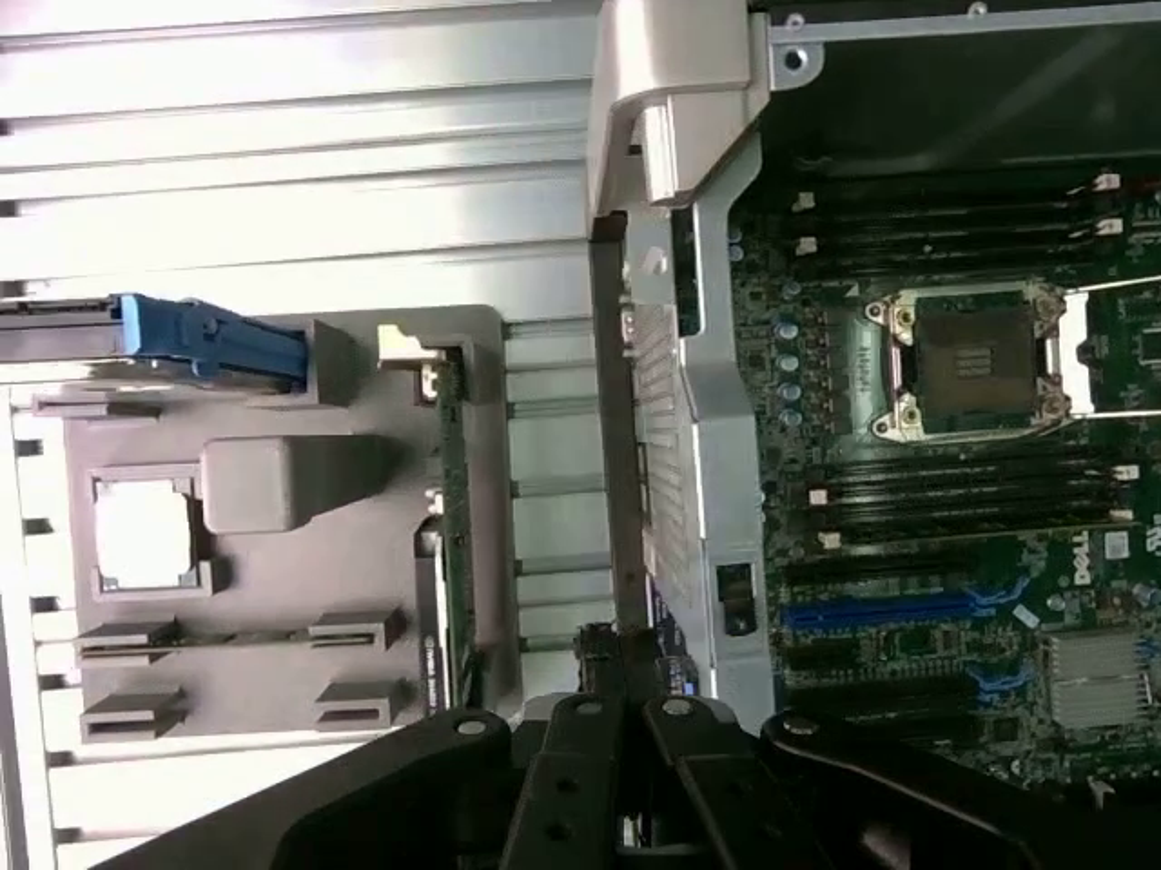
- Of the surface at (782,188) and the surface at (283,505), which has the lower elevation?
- The surface at (782,188)
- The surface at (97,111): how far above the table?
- Approx. 0.0 cm
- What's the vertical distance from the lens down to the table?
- Approx. 35.8 cm
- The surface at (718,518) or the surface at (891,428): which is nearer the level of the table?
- The surface at (891,428)
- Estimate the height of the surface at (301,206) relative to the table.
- Approx. 0.0 cm
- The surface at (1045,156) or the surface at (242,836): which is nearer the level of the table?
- The surface at (1045,156)
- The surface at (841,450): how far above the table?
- Approx. 1.6 cm
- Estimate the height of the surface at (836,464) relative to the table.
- Approx. 1.6 cm
